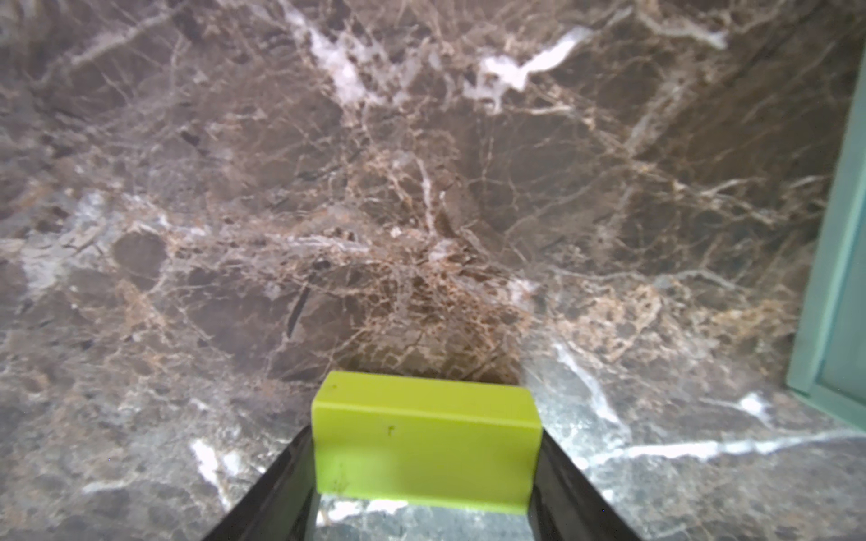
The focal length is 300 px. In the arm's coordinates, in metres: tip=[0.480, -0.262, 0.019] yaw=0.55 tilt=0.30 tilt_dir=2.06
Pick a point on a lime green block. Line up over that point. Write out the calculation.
Lime green block: at (423, 448)
Spot straight below the gripper: (424, 442)
Error right in the picture ~ -0.001 m
Error up in the picture ~ 0.009 m
Picture right, in the arm's axes = (cos(yaw), sin(yaw)) = (cos(0.55), sin(0.55)) = (0.853, 0.523)
Picture up, in the arm's axes = (-sin(yaw), cos(yaw)) = (-0.523, 0.853)
Move = error right * picture right + error up * picture up = -0.001 * (0.853, 0.523) + 0.009 * (-0.523, 0.853) = (-0.006, 0.007) m
Goal = tip + move = (0.480, -0.262) + (-0.006, 0.007) = (0.474, -0.255) m
Distance to move = sqrt((-0.006)**2 + 0.007**2) = 0.009 m
Lined up already (within 0.02 m)? 0.009 < 0.02, so yes
